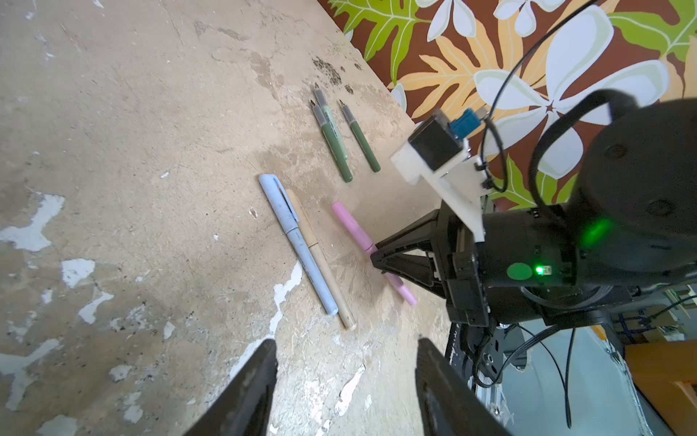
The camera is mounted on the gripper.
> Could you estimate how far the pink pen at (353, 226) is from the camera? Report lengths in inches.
11
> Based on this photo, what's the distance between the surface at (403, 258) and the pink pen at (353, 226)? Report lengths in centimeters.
6
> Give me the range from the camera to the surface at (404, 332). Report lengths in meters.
0.26
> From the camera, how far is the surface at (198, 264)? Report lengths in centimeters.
18
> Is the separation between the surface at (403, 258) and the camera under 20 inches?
yes
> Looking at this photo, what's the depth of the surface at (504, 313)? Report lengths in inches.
13
